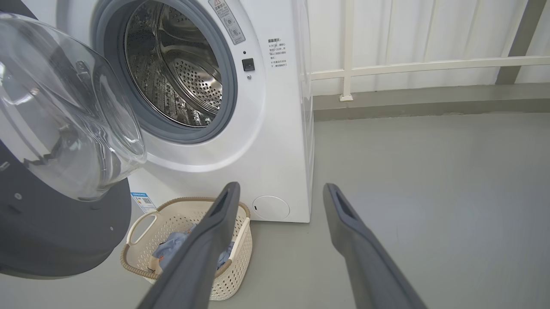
**What's the range from the camera to the basket at (142, 222)? [cm] Answer in JSON.**
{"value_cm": 54.0}

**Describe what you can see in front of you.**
A white front-loading washing machine stands with its round door open, showing an empty-looking metal drum. A pale basket with some bluish cloth in it sits on the grey floor below the door. Behind the machine are a pale wall and a light-coloured rail, and your two dark gripper fingers reach in from the bottom.

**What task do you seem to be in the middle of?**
Doing the laundry

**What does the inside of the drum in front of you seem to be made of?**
Shiny metal

**Camera-to-pixel (481, 66) range? [cm] Answer in JSON.**
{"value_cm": 100.8}

